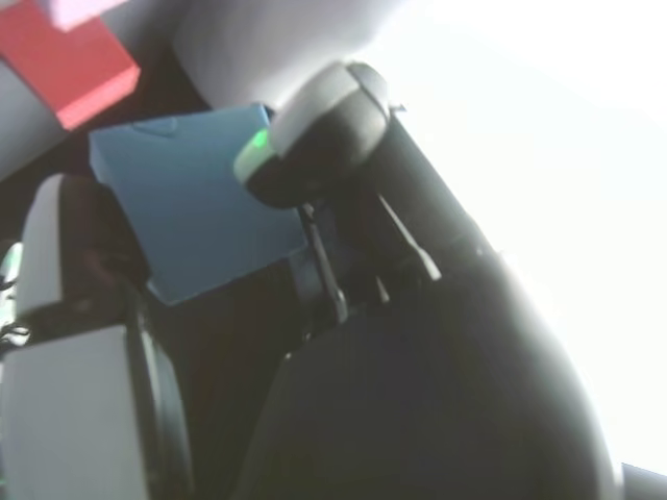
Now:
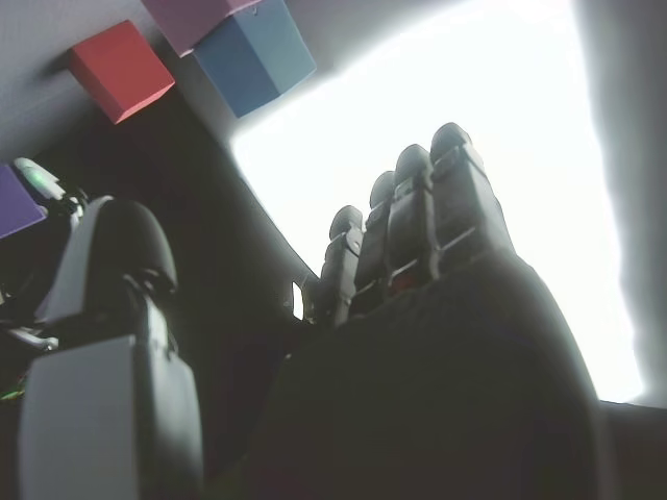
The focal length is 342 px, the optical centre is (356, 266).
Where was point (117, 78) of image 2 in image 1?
[40, 64]
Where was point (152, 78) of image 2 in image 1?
[96, 62]
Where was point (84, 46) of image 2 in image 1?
out of view
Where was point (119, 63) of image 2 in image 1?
[43, 40]
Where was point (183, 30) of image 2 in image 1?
out of view
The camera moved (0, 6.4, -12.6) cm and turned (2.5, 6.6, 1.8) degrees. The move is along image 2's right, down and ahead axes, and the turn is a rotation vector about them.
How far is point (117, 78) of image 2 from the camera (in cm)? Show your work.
In image 1: (40, 64)
Lens distortion: too large to triangulate
Depth by eye ≈ 31.2 cm
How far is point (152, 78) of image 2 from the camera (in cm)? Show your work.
In image 1: (96, 62)
Lens distortion: small
Corrected for the turn = (96, 62) rotated by (-2.5, -6.6, -1.8) degrees = (29, 72)
Shift in x = 29 - 152 = -123 px
Pixels from centre = 29 - 356 = -327 px
Depth = (focal length · move right - pixels from centre · move ahead) / shift = (342 · 0 - (-327) · (-12.6)) / (-123) = (0 - 4120.2) / (-123) = -4120.2 / (-123) = 33.5 cm
